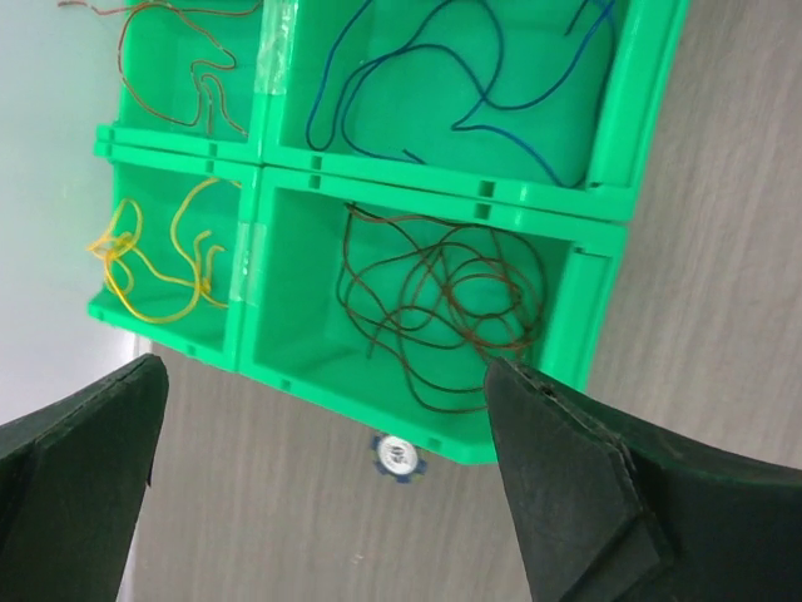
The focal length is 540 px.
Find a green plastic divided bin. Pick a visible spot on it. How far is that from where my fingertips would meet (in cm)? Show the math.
Where the fingertips would meet: at (332, 369), depth: about 14.9 cm
Green plastic divided bin: at (420, 84), depth: about 32.2 cm
Forward = object depth - fingertip depth = 32.2 - 14.9 = 17.3 cm
Right of the fingertips: about 4.8 cm
Down from the fingertips: about -14.8 cm
Distance = sqrt(forward^2 + right^2 + down^2) = sqrt(17.3^2 + 4.8^2 + (-14.8)^2) = 23.3 cm
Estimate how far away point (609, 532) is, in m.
0.085
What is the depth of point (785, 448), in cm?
25.6
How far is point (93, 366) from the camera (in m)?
0.466
